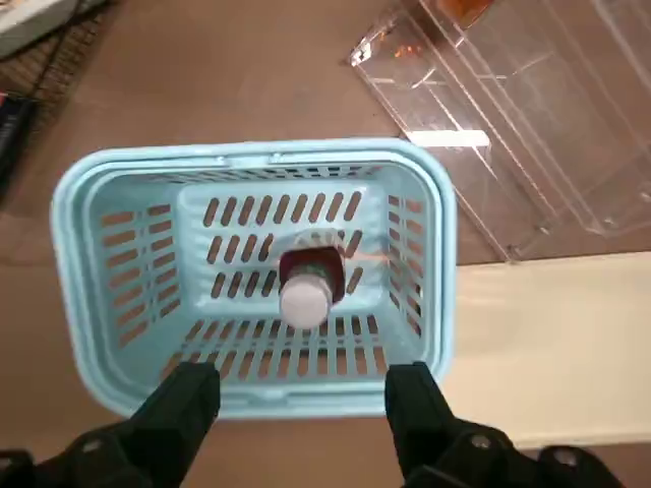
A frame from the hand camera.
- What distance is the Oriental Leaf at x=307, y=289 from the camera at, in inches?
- 11.7in, roughly.
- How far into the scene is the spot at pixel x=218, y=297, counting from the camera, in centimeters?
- 50.9cm or so.
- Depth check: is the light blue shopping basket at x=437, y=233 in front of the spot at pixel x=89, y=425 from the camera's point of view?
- Yes
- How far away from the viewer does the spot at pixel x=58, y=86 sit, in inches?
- Somewhere near 18.2in.
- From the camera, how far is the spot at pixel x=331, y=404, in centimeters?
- 34.4cm.
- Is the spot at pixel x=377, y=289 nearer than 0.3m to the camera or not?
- No
